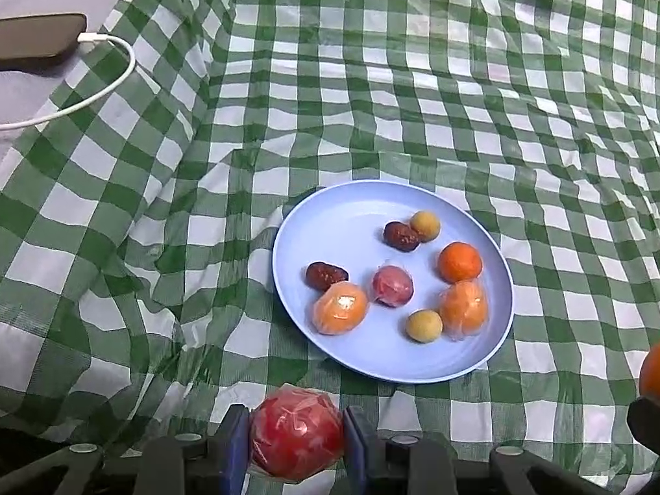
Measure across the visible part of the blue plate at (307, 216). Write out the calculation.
True size ≈ 20.0 cm
Edge pixels: (288, 215), (499, 349)
Size in the image = √((499 - 288)² + (349 - 215)²) = 250 px
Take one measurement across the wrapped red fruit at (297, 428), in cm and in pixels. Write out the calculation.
True size ≈ 3.0 cm
Edge pixels: (297, 386), (297, 482)
Size in the image = 482 - 386 = 96 px
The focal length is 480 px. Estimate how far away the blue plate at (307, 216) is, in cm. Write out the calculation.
Distance = focal length · true size / size in the image = 480 · 20.0 / 250 = 38.4 cm
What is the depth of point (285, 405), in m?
0.14
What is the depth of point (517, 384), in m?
0.35
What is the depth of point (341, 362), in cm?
32.2
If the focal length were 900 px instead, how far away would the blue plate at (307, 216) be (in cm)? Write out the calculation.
Distance = focal length · true size / size in the image = 900 · 20.0 / 250 = 72.0 cm
